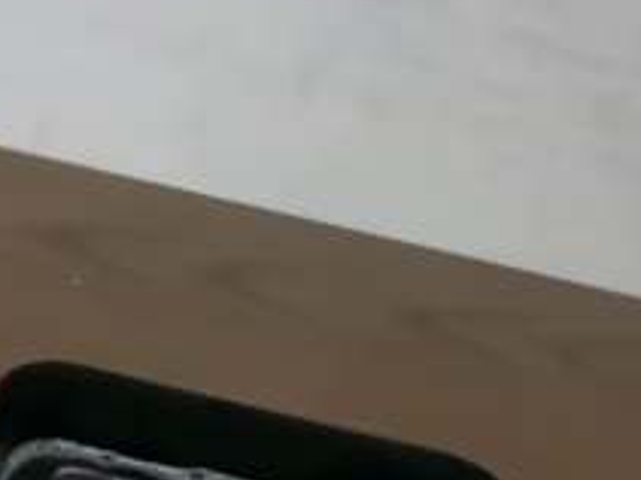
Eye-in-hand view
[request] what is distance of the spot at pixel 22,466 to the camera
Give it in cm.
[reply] Roughly 32.0 centimeters.
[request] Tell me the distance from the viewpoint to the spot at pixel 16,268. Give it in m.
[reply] Somewhere near 0.457 meters.
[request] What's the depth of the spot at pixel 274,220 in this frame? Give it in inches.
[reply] Roughly 23.6 inches.
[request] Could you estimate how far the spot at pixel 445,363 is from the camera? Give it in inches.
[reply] I'd say 19.9 inches.
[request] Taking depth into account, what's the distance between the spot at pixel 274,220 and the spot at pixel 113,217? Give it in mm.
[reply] 107 millimeters or so.
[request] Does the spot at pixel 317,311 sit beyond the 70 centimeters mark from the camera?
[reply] No
